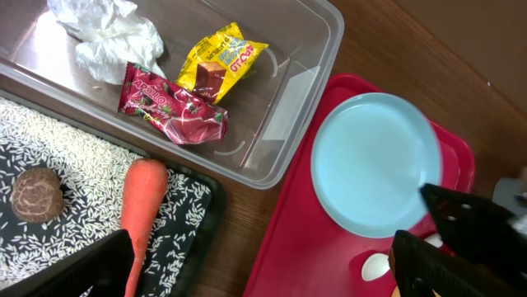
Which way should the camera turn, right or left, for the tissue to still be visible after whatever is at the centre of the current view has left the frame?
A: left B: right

A: left

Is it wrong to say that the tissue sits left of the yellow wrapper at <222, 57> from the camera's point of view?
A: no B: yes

A: no

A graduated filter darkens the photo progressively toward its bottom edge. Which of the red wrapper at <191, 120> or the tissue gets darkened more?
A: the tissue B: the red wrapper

B: the red wrapper

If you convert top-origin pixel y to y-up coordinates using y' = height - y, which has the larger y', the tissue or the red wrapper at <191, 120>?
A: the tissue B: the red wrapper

A: the tissue

